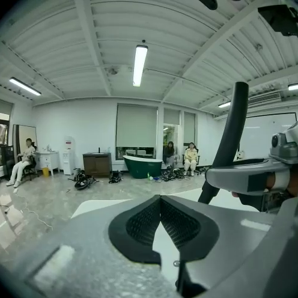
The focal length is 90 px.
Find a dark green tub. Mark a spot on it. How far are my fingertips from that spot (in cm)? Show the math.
Where the fingertips would meet: pixel (165, 193), depth ≈ 11.0 cm
Dark green tub: pixel (142, 165), depth ≈ 250.3 cm
Ahead = object depth - fingertip depth = 250.3 - 11.0 = 239.3 cm
Right of the fingertips ≈ -46.3 cm
Down from the fingertips ≈ 33.3 cm
Total distance = √(ahead² + right² + down²) = √(239.3² + (-46.3)² + 33.3²) = 246.0 cm
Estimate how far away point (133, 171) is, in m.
2.50
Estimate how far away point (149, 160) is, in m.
2.68
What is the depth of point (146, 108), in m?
3.18
